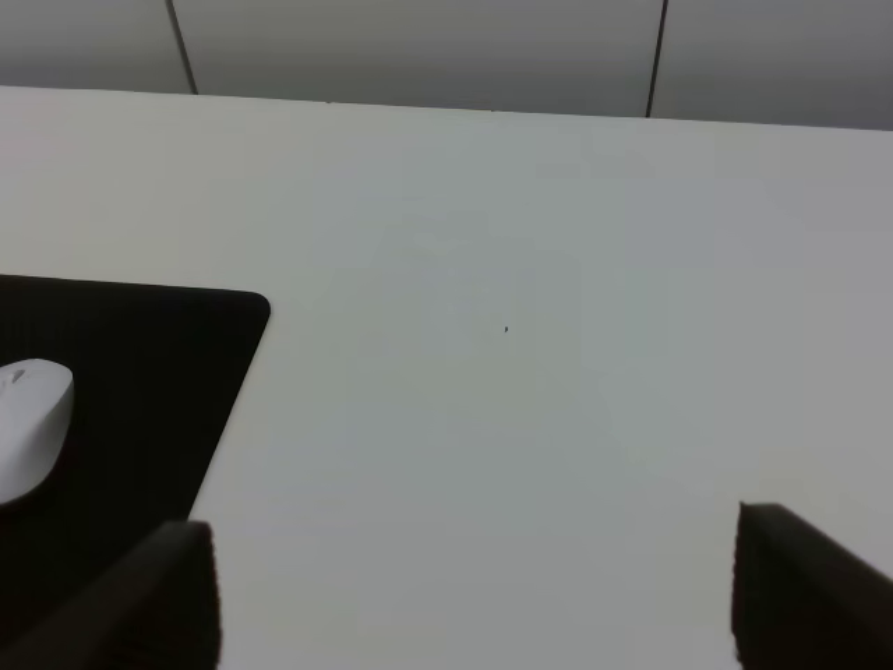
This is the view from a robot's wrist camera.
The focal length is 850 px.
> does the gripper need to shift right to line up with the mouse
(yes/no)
no
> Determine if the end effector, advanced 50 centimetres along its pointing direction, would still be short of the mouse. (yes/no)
no
